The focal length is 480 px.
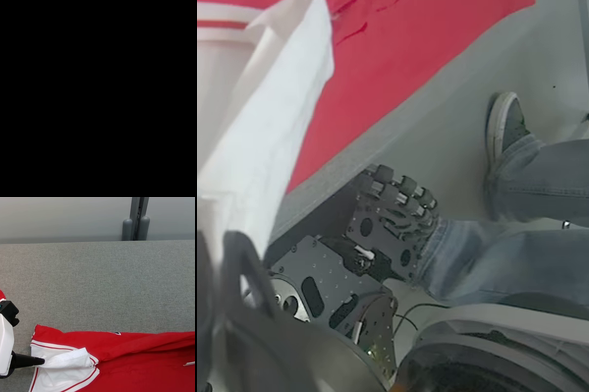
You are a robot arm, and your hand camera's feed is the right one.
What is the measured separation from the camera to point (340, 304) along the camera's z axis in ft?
2.106

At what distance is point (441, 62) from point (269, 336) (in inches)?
11.53

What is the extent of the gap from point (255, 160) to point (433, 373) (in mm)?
318

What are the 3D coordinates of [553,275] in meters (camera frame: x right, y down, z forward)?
(0.235, 0.123, 0.870)

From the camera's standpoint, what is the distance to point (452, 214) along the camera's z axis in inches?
42.11

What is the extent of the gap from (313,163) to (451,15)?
144 millimetres

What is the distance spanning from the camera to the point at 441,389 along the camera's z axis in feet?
1.287

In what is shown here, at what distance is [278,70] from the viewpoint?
128mm

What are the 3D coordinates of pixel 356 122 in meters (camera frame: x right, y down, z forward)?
(-0.020, -0.041, 0.285)

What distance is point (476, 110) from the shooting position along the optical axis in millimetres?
1069

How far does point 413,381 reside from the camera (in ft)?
1.331

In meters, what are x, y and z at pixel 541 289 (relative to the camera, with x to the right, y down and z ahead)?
(0.217, 0.144, 0.867)

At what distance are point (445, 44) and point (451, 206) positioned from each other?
72.9cm

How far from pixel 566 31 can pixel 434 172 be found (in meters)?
0.544

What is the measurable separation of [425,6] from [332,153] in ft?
0.358

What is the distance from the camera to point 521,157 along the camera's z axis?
1.101 meters

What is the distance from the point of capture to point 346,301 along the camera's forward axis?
2.151 feet

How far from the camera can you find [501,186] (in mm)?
1116
